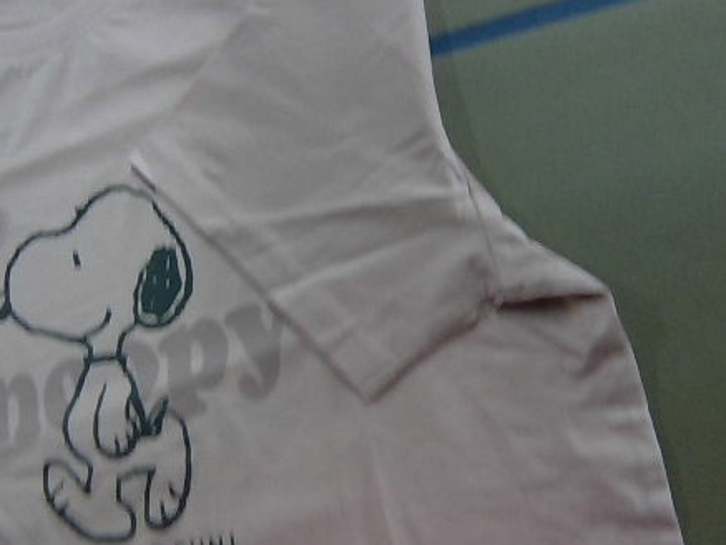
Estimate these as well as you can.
[request] Is the surface at <437, 522> in front of the surface at <137, 225>, as seen from the camera?
A. No
B. Yes
[reply] B
[request] Distance of the surface at <592, 253> from the lens?
A. 89.0 cm
B. 32.3 cm
C. 53.6 cm
D. 147.7 cm
[reply] B
[request] What's the distance from my viewpoint to the surface at <622, 135>?
A. 50.5 cm
B. 32.5 cm
[reply] B
[request] Is the surface at <273, 145> more distant from the camera than 50 cm?
A. No
B. Yes
[reply] A
